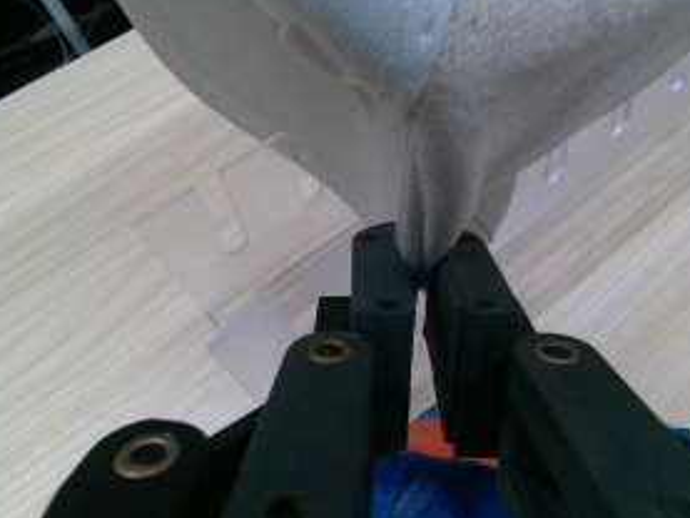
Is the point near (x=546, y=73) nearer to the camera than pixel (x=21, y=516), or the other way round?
The point near (x=546, y=73) is in front.
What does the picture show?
A black gripper pinches a piece of light grey fabric above a pale wooden surface with a clear plastic piece on it.
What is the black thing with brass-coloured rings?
A gripper
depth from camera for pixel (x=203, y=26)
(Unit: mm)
Pixel (x=203, y=26) sits about 125 mm away.
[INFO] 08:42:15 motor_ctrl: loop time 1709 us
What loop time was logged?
The logged loop time was 1709 us.
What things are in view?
Black gripper, grey fabric item, clear slotted plastic, wooden surface, blue and orange material
